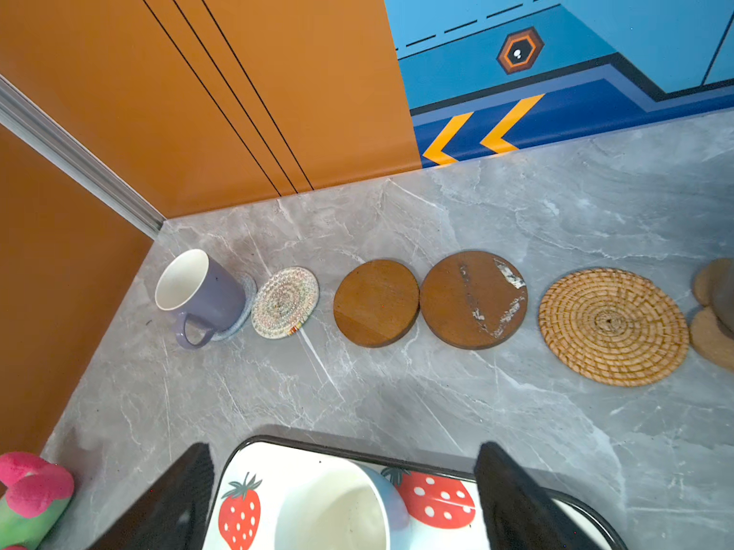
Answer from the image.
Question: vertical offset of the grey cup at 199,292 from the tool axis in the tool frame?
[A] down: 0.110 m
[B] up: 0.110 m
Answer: A

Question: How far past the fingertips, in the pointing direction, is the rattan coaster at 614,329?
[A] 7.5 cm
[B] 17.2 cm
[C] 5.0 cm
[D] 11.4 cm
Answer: B

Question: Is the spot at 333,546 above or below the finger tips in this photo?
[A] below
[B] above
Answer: A

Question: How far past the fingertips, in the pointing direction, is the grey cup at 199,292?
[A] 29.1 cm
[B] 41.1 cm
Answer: A

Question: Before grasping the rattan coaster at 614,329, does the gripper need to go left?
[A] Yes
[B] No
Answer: B

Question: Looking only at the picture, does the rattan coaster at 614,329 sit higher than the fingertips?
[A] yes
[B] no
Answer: A

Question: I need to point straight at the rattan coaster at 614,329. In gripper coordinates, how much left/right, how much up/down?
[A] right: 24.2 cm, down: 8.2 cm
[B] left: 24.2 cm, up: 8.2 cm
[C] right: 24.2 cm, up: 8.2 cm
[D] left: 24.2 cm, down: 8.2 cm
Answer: A

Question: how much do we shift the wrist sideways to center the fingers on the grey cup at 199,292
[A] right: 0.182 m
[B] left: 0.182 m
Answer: B

